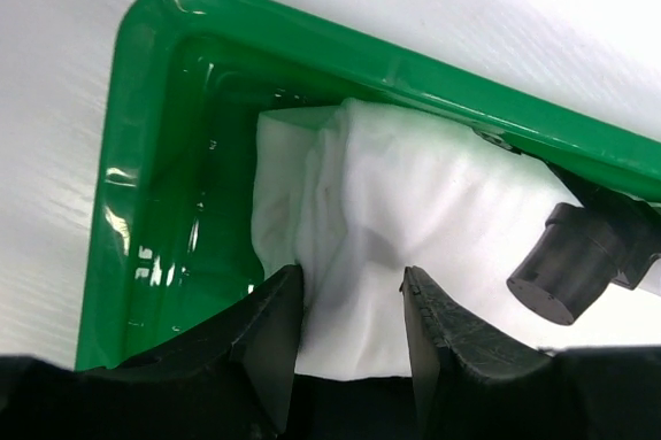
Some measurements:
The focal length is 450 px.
- Along the gripper's forward direction, how far do the fingertips have left to the cloth at (371,190)?
a. 1.4 cm b. 3.0 cm c. 6.4 cm
- a
- side-to-side offset of the cloth at (371,190) from fingertips
In centimeters, please.
- Right: 0.6 cm.
